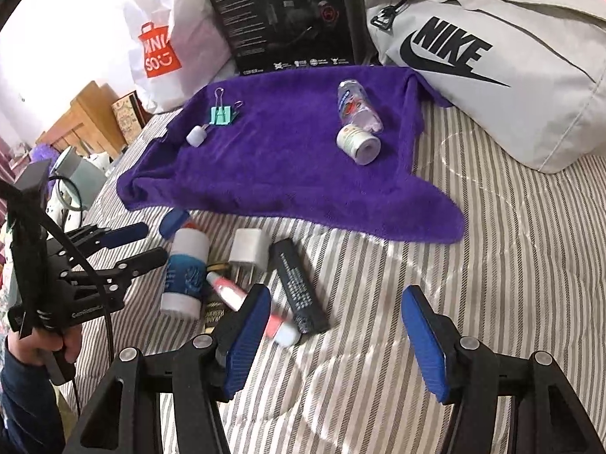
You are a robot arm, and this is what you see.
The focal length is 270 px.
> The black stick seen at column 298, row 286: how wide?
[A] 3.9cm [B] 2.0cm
B
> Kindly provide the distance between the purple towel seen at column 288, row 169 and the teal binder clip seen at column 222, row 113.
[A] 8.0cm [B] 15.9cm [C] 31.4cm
B
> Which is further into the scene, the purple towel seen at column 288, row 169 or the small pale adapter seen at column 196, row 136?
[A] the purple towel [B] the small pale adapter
B
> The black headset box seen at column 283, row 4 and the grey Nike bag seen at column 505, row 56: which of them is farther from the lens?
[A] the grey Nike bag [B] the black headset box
B
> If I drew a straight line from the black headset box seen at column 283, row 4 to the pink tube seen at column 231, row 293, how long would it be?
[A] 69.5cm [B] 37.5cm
B
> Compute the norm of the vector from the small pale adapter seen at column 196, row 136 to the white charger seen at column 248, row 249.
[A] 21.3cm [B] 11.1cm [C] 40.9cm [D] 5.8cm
A
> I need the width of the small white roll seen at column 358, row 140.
2.8cm.
